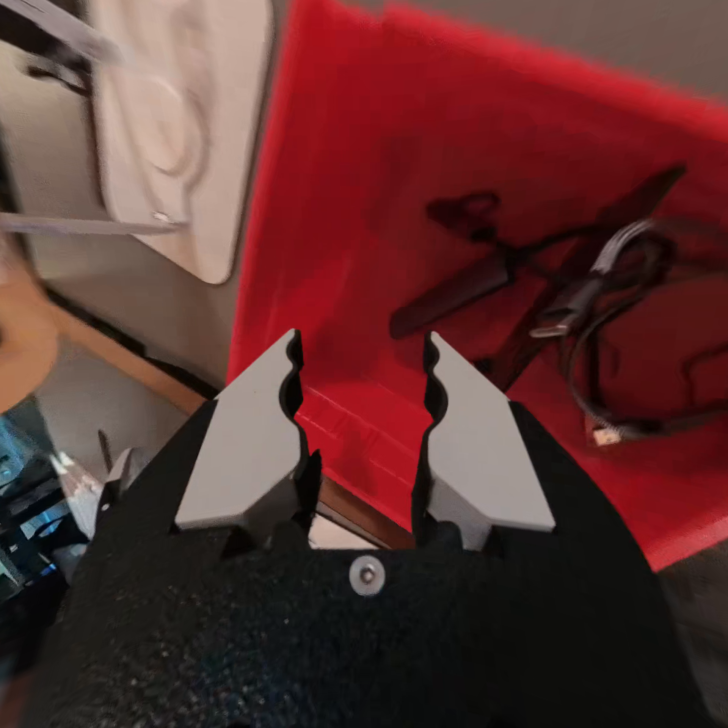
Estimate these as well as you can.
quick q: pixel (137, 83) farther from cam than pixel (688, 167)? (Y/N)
Y.
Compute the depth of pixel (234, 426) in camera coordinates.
83 mm.
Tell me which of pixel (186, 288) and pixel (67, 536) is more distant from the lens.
Pixel (67, 536).
